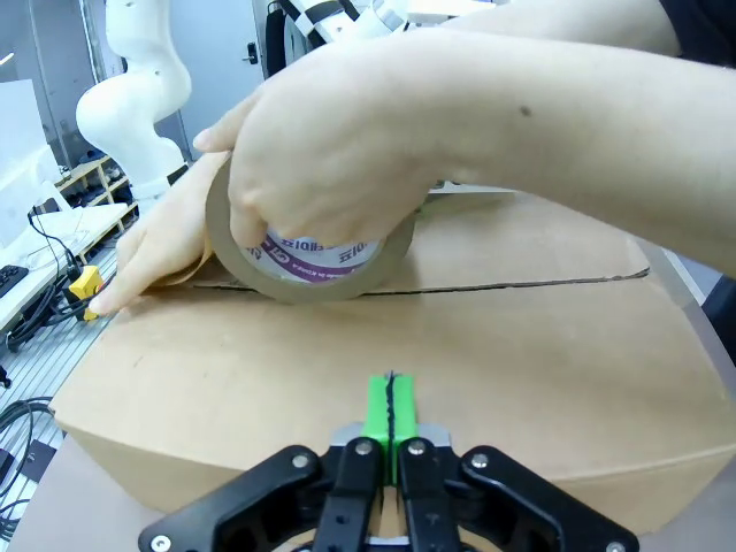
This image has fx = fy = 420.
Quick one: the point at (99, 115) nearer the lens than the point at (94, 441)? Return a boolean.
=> false
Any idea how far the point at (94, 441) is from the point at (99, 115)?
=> I get 0.522 m.
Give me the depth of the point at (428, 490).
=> Maybe 0.090 m.
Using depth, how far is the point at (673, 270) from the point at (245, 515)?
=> I get 0.487 m.
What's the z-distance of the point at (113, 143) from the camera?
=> 0.532 m from the camera.
